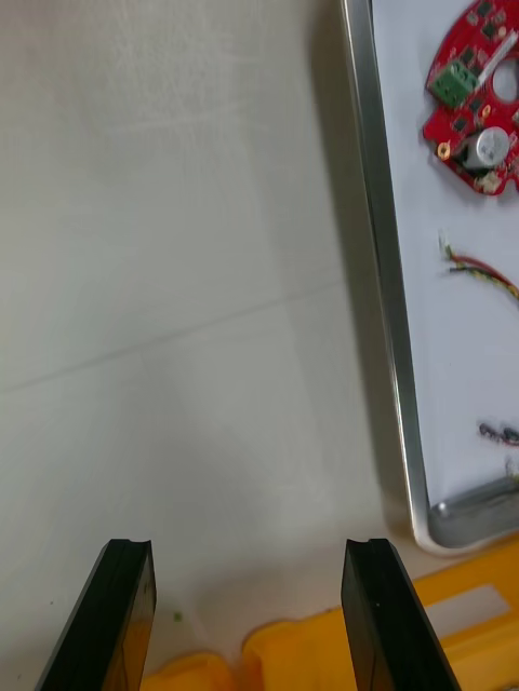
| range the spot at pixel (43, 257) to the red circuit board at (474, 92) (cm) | 21.1 |
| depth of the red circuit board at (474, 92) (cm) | 19.3 |
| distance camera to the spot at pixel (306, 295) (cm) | 22.5 |
